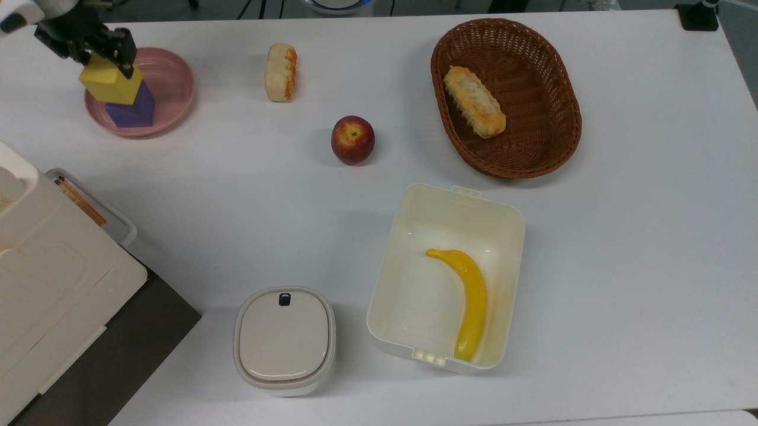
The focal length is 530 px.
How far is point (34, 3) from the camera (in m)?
0.662
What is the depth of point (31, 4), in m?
0.661
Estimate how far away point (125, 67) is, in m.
0.850
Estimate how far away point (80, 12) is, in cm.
72.0
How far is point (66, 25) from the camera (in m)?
0.717
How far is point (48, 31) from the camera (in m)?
0.728
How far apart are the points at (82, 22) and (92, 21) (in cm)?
1.9
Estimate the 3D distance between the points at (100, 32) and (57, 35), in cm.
5.6
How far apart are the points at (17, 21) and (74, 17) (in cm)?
6.8
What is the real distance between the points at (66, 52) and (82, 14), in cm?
13.3
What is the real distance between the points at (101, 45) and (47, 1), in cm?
12.5
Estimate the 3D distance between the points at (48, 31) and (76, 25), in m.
0.040
